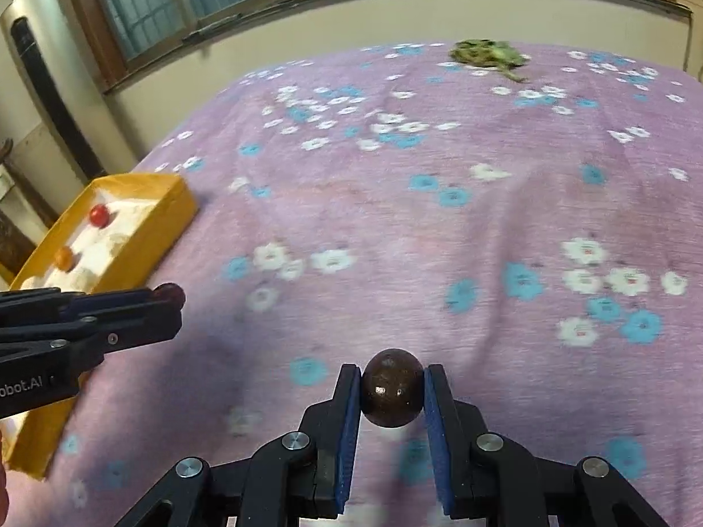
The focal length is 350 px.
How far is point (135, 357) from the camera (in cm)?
20.3
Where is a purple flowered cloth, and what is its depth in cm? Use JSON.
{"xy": [544, 236], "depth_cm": 20.3}
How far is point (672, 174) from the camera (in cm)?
21.8
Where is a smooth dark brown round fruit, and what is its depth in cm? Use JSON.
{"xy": [391, 396], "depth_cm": 11.1}
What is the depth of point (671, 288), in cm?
16.1
